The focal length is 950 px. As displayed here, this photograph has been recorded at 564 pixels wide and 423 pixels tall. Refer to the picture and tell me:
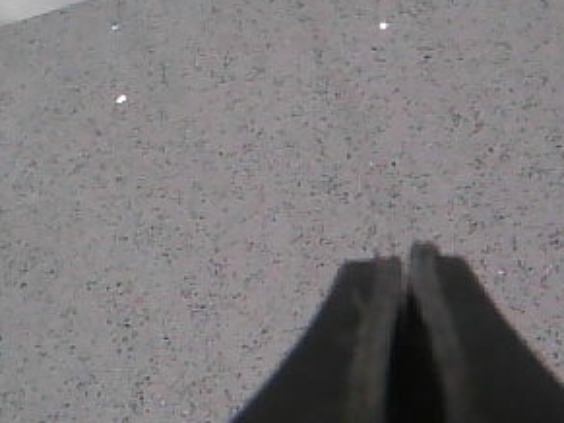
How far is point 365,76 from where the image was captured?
0.573 m

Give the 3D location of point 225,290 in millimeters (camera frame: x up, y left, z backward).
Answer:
(-42, 30, -530)

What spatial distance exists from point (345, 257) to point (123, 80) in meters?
0.241

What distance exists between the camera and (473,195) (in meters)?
0.494

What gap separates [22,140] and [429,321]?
606 mm

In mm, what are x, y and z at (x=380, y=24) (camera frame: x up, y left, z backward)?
(118, -62, -592)

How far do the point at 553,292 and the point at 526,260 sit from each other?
0.87 inches

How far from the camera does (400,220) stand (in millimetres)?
505

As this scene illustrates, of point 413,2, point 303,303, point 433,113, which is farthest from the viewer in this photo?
point 413,2

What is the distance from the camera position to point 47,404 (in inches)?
21.20

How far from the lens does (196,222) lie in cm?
56.5

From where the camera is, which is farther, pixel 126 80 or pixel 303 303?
pixel 126 80

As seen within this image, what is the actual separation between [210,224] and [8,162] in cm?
18.1

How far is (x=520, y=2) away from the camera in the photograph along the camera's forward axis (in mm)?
553

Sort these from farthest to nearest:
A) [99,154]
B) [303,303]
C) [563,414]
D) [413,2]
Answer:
[99,154] > [413,2] > [303,303] > [563,414]

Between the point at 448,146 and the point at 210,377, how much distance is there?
6.83 inches

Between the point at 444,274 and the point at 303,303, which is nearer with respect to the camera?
the point at 444,274

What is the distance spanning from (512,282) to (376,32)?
0.205m

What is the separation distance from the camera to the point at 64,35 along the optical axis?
72.2 centimetres

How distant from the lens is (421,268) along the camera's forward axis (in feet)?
0.374

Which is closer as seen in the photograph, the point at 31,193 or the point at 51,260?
the point at 51,260

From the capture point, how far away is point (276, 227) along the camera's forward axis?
1.767ft

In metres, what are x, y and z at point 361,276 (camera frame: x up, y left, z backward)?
(-0.008, -0.009, -0.112)
